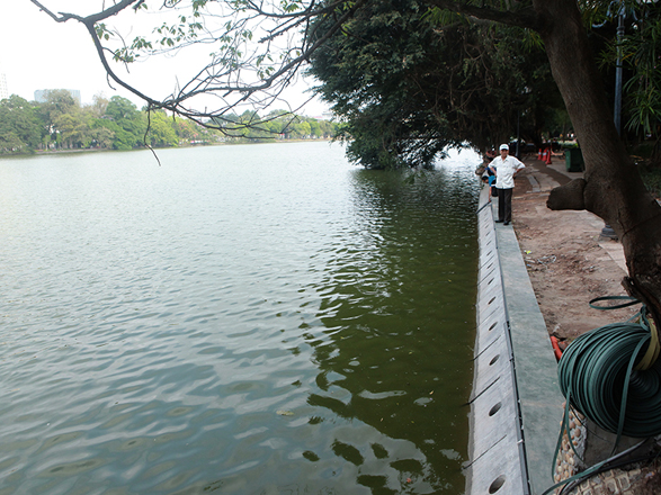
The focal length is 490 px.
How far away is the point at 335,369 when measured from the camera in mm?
6622

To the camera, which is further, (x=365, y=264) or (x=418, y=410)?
(x=365, y=264)

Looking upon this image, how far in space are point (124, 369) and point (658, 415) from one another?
20.8 feet

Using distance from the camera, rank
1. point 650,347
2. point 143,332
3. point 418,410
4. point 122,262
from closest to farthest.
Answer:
point 650,347, point 418,410, point 143,332, point 122,262

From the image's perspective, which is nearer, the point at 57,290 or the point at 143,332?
the point at 143,332

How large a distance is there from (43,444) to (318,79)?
19006 millimetres

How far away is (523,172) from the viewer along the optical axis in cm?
2484

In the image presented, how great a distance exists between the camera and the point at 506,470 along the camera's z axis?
3.80 meters

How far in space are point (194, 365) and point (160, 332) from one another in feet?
5.01

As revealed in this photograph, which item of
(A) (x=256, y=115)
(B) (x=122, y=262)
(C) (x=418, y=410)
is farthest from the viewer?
(B) (x=122, y=262)

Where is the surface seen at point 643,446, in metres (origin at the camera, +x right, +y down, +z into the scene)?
(1.93, 1.23, 3.06)

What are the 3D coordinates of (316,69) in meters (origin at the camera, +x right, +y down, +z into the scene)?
(-0.57, -7.55, 20.93)

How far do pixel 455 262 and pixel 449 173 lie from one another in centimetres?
2047

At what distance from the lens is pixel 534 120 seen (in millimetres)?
27129

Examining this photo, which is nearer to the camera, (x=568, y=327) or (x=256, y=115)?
(x=256, y=115)

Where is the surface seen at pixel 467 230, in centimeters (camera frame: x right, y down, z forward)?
(405, -52, 1460)

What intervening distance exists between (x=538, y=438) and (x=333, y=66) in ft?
61.7

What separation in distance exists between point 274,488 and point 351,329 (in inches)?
143

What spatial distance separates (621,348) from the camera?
3.04 meters

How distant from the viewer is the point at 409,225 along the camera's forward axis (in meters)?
15.6

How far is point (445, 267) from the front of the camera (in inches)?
432

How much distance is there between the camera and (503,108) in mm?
20116

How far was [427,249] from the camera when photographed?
12.6 m
